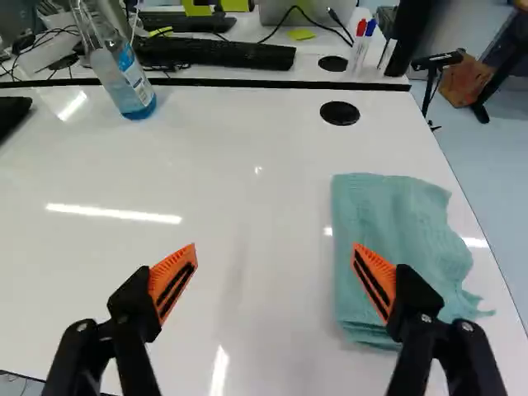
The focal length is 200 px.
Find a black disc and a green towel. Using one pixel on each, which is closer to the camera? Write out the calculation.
Black disc: pixel (338, 113), depth ~ 44.5 cm
Green towel: pixel (394, 214), depth ~ 28.0 cm
Compare the depths: 28.0 < 44.5
Closer: green towel
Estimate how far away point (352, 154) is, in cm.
37.7
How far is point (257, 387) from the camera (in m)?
0.20
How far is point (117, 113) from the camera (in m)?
0.45
